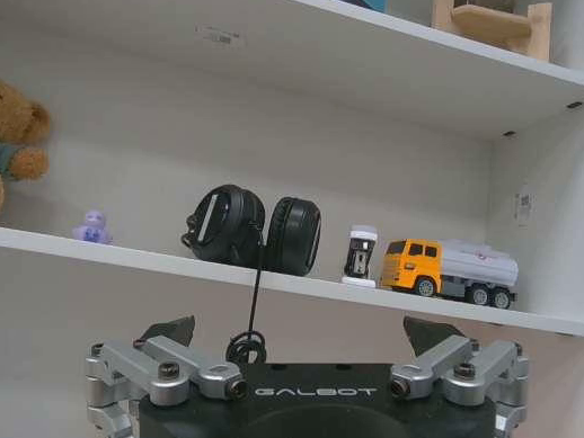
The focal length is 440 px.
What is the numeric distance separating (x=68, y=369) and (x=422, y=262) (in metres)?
0.533

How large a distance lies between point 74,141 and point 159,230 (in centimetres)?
18.8

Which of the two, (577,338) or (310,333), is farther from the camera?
(310,333)

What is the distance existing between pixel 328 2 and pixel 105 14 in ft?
1.029

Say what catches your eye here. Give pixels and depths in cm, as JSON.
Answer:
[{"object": "toy truck", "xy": [448, 269], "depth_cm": 65.2}]

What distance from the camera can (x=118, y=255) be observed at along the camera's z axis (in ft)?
1.446

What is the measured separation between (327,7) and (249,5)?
9.7cm

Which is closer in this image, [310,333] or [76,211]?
[76,211]

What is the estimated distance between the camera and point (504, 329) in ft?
2.419

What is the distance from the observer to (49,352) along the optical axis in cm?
61.9

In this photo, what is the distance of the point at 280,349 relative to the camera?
706 millimetres

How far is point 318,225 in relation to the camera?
0.560m

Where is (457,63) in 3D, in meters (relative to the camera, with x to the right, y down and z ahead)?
(0.227, -0.215, 0.615)

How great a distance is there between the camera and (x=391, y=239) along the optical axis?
0.785 metres

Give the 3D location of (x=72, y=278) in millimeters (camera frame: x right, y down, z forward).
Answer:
(-325, 88, 640)

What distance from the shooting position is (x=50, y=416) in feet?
1.999

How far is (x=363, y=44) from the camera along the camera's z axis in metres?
0.602
